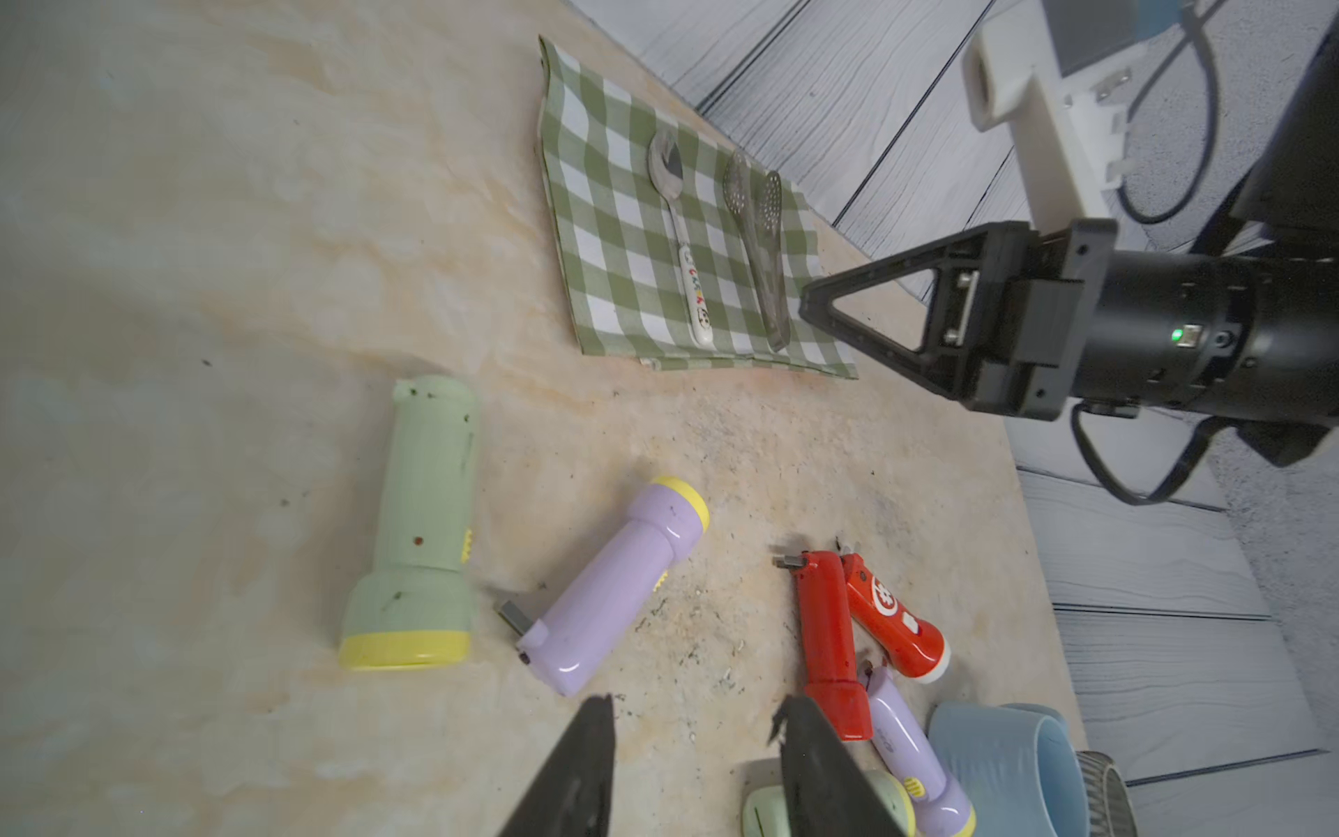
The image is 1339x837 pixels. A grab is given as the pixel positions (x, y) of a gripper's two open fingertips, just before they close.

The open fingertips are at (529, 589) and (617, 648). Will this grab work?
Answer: Yes

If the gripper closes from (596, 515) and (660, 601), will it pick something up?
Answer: Yes

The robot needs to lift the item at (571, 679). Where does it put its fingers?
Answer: [[580, 534], [647, 613]]

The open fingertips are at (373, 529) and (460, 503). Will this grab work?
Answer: No

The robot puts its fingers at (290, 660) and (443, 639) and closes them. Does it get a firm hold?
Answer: No

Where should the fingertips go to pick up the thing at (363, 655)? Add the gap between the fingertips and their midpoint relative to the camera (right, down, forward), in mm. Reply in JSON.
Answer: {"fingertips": [[348, 508], [486, 522]], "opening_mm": 56, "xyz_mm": [-121, 31, 214]}

